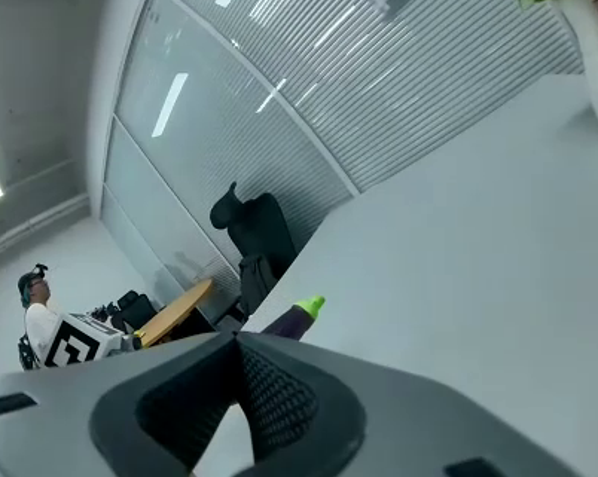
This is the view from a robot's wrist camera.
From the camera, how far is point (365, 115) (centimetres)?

~83.6 centimetres.

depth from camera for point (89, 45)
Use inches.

~39.6 inches.

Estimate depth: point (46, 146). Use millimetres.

~1777 millimetres.

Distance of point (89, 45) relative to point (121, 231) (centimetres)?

~235.2 centimetres.

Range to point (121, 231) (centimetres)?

~249.1 centimetres.

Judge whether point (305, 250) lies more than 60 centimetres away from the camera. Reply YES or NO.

YES.

